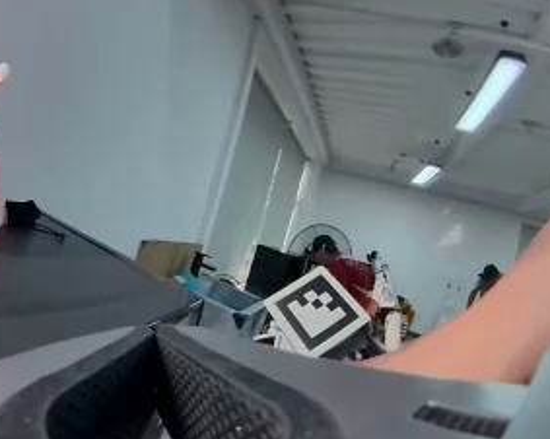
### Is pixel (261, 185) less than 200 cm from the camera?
no

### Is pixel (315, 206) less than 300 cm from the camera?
no

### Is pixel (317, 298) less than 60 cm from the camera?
yes

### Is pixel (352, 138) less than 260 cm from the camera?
no

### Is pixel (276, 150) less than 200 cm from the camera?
no

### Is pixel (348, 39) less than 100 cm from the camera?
no

